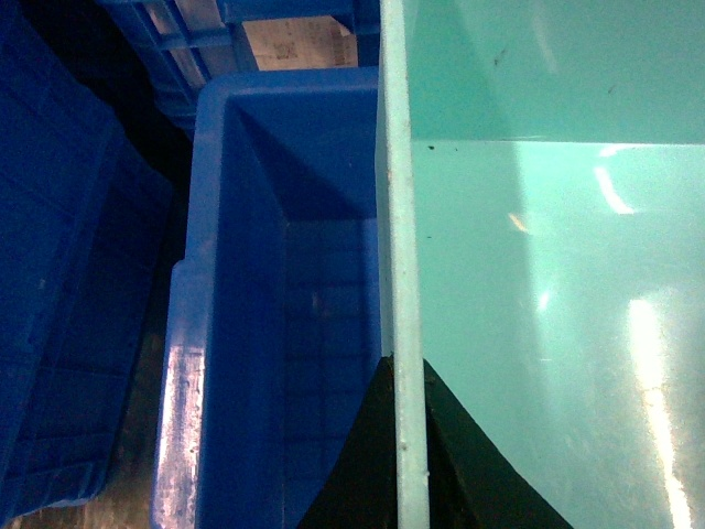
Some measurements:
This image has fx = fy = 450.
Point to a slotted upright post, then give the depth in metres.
not visible
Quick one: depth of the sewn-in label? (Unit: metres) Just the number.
no sewn-in label visible
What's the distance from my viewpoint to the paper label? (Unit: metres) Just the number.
0.31
